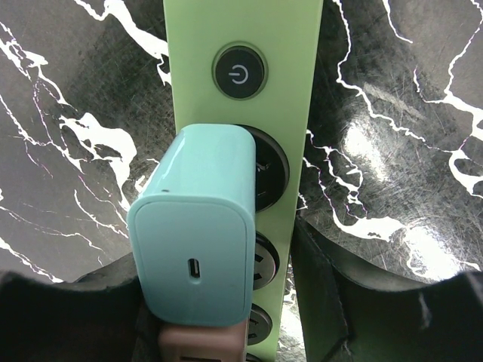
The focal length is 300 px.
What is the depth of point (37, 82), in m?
0.14
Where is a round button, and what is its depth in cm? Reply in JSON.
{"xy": [239, 73], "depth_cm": 9.0}
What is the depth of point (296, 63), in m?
0.09
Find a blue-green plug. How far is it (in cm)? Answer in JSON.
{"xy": [196, 241], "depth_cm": 7.0}
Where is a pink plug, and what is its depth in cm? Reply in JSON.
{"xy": [200, 348], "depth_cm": 6.4}
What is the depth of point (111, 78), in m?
0.13
